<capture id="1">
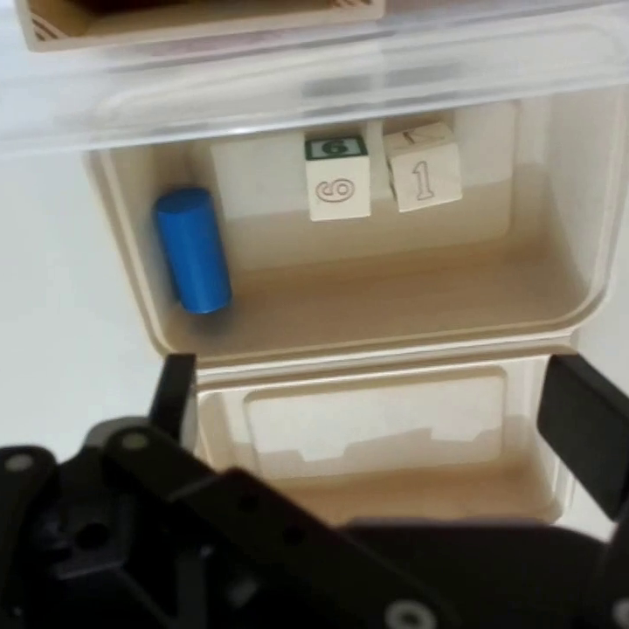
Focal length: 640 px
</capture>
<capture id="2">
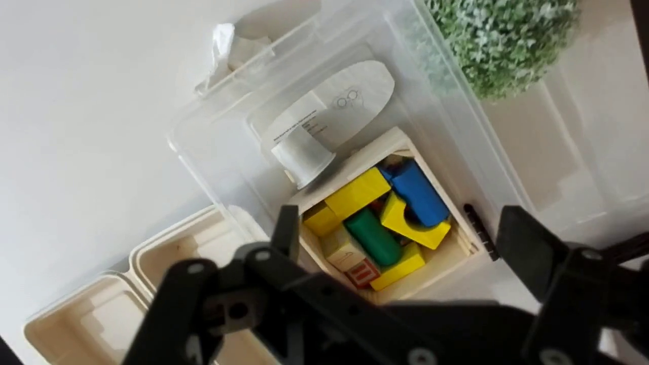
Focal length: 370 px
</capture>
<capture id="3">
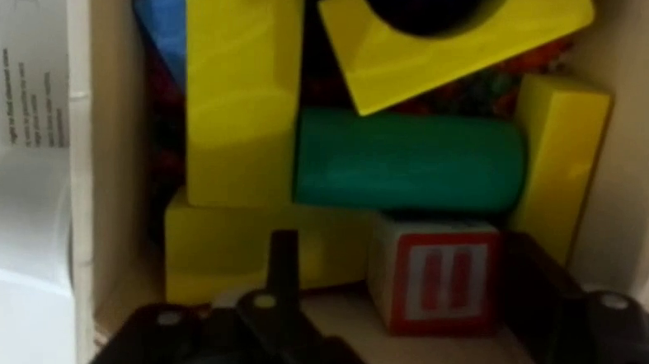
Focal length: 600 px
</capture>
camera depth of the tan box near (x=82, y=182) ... 131 millimetres
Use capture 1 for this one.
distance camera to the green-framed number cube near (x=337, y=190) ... 333 millimetres
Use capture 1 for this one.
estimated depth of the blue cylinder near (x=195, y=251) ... 339 millimetres
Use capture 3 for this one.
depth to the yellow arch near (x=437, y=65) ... 146 millimetres
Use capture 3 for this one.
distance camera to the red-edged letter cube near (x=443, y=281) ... 157 millimetres
